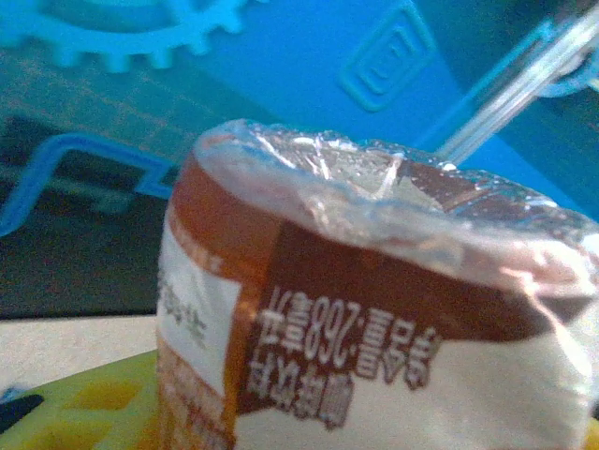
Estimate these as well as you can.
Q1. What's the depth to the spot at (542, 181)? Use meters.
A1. About 0.603m from the camera.

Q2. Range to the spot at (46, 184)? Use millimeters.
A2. It's 350mm away.

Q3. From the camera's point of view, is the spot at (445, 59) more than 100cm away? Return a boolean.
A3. False

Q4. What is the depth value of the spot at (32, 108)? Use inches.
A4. 11.6in.

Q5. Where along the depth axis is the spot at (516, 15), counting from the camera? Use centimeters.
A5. The spot at (516, 15) sits about 50.0cm away.

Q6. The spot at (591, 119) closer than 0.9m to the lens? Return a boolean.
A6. True

